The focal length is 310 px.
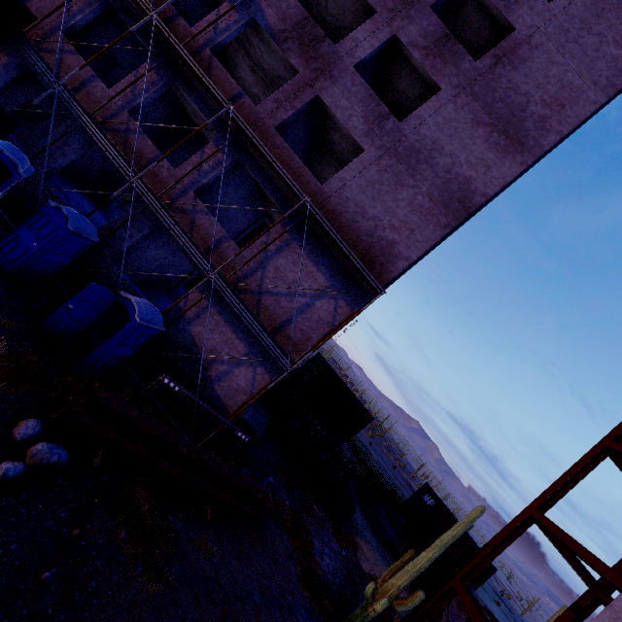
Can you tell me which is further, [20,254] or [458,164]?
[458,164]

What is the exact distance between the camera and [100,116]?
11906 millimetres

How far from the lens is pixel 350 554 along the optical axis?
1579 cm

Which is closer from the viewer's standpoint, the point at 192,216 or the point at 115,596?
the point at 115,596

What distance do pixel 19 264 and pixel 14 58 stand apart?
9.38 m

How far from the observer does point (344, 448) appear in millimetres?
19594

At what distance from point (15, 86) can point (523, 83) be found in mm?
20641

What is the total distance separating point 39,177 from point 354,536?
22963mm

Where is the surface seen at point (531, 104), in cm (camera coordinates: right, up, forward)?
(881, 826, 1245)

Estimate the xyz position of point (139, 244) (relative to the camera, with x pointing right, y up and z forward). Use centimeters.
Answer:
(-725, 281, 1314)

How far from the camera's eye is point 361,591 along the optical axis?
14.1 m

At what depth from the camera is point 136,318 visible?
845cm

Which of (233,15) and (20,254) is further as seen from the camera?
(233,15)

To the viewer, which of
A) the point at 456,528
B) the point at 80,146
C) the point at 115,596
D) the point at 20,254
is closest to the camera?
the point at 115,596

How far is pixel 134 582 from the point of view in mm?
5887

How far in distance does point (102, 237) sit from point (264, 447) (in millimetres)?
11956

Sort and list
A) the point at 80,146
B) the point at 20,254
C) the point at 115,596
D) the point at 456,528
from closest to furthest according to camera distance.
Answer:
the point at 115,596
the point at 20,254
the point at 456,528
the point at 80,146

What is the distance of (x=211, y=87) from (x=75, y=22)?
282 inches

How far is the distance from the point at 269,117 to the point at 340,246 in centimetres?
598

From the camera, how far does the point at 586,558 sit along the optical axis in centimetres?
966

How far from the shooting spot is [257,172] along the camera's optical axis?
39.4 ft

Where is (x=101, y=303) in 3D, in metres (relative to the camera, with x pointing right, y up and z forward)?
(-5.73, 0.20, 8.51)

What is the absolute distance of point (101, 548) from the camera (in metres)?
5.81
